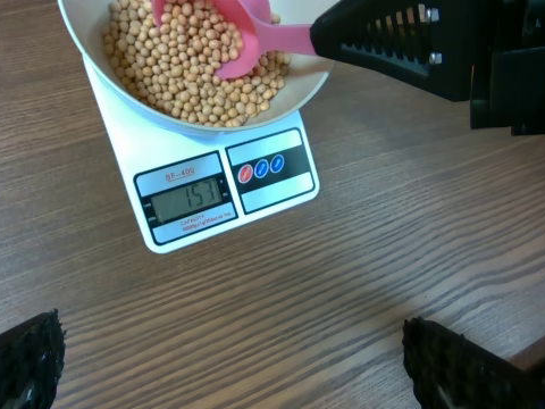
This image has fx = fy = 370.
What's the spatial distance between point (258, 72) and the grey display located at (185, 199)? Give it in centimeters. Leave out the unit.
10.7

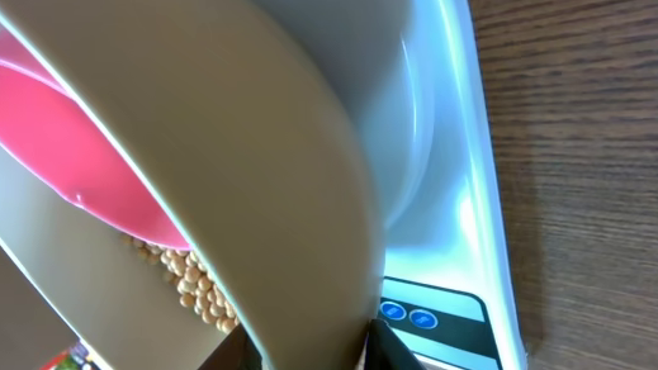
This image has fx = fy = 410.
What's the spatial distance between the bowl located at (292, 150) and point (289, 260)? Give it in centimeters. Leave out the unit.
2.1

